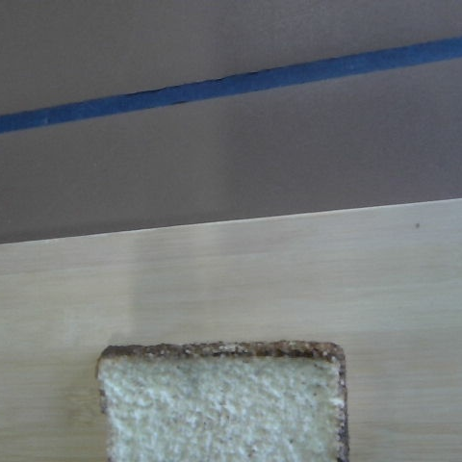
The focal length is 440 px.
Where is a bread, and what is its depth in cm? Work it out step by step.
Location: (264, 401)
Edge pixels: (101, 401), (346, 401)
Size in pixels = 346 - 101 = 245 px
True size ~ 11.3 cm
Depth = focal length * true size / size in pixels = 440 * 11.3 / 245 = 20.3 cm
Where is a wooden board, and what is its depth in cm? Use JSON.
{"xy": [444, 297], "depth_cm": 19.4}
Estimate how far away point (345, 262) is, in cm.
20.2
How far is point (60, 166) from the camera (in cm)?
24.1
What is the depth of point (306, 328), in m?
0.201
